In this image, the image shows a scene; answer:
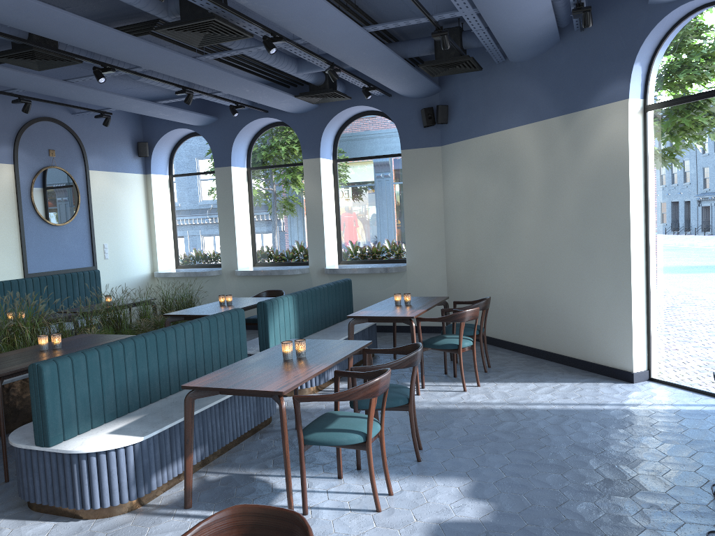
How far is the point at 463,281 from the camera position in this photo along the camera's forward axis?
850 centimetres

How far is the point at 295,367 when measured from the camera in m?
4.02

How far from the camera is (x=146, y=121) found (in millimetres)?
10576

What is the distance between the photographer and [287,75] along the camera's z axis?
8742 millimetres

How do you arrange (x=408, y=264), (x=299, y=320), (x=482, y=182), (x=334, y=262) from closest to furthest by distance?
(x=299, y=320), (x=482, y=182), (x=408, y=264), (x=334, y=262)

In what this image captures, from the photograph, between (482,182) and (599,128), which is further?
(482,182)

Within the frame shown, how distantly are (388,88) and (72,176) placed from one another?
485 cm

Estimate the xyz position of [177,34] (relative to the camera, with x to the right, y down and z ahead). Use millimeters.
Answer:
(-1577, -2040, 5409)

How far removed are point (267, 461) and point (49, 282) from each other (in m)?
5.73

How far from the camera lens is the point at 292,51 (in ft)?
21.2

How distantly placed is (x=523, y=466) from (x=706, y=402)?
218 centimetres

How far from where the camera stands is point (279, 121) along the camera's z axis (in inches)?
398

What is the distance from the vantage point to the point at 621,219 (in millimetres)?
5915

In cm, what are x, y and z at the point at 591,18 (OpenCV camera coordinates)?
(202, -216, 537)

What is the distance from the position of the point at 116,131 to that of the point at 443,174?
211 inches

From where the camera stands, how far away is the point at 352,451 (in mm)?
4547

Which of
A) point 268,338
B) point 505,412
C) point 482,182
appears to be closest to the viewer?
point 505,412

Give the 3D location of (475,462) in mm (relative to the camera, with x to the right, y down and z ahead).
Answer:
(802, 1325, 4221)

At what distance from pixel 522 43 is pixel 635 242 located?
228 cm

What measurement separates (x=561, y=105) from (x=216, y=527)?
583cm

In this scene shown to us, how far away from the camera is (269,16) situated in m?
5.11

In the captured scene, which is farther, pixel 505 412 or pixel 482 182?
pixel 482 182
